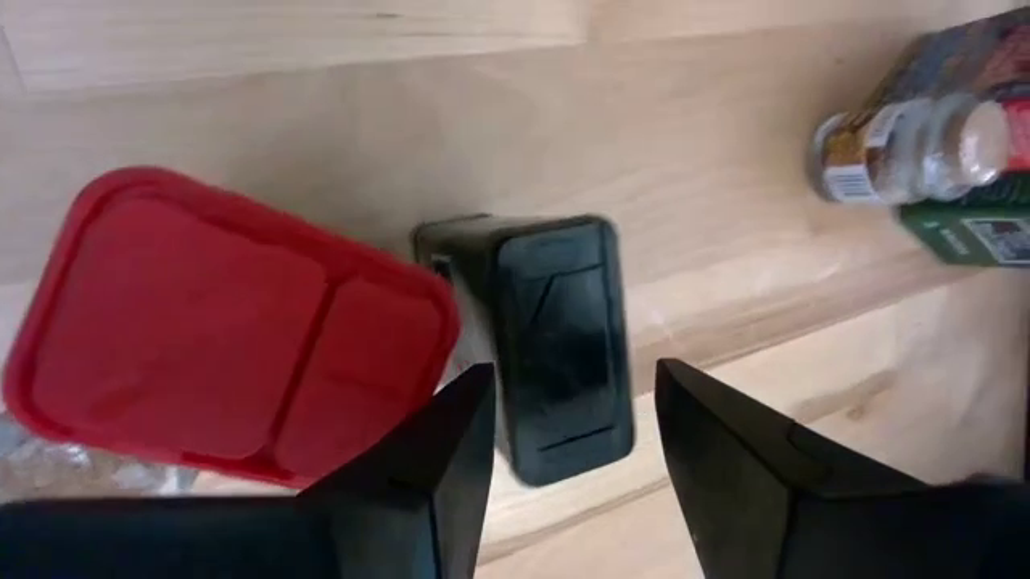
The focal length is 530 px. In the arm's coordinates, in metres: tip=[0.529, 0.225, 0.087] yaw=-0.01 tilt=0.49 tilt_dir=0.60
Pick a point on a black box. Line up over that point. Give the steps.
Black box: pixel (554, 348)
Spot straight below the gripper: (567, 377)
Error right in the picture ≈ -0.003 m
Error up in the picture ≈ 0.006 m
Picture right, in the arm's axes = (cos(yaw), sin(yaw)) = (cos(-0.01), sin(-0.01)) = (1.000, -0.010)
Picture up, in the arm's axes = (-sin(yaw), cos(yaw)) = (0.010, 1.000)
Move = error right × picture right + error up × picture up = -0.003 × (1.000, -0.010) + 0.006 × (0.010, 1.000) = (-0.003, 0.006) m
Target = tip + move = (0.529, 0.225) + (-0.003, 0.006) = (0.526, 0.231) m
Length of the move = √((-0.003)² + 0.006²) = 0.007 m
Lined up already (within 0.02 m)? 0.007 < 0.02, so yes
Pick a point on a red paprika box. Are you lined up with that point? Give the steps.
Red paprika box: pixel (226, 328)
Spot straight below the gripper: (567, 377)
Error right in the picture ≈ -0.063 m
Error up in the picture ≈ 0.013 m
Picture right, in the arm's axes = (cos(yaw), sin(yaw)) = (cos(-0.01), sin(-0.01)) = (1.000, -0.010)
Picture up, in the arm's axes = (-sin(yaw), cos(yaw)) = (0.010, 1.000)
Move = error right × picture right + error up × picture up = -0.063 × (1.000, -0.010) + 0.013 × (0.010, 1.000) = (-0.063, 0.014) m
Target = tip + move = (0.529, 0.225) + (-0.063, 0.014) = (0.466, 0.239) m
Length of the move = √((-0.063)² + 0.014²) = 0.065 m
Lined up (within 0.02 m)? 0.065 ≥ 0.02, so no
